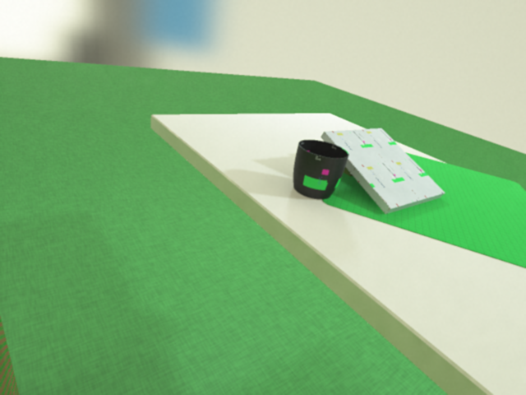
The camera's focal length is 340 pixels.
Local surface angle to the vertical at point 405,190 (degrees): 69 deg
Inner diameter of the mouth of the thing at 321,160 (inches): 2.6 inches
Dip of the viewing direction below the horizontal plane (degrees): 27 deg
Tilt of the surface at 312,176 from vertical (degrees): 5 deg
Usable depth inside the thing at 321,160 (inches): 2.3 inches
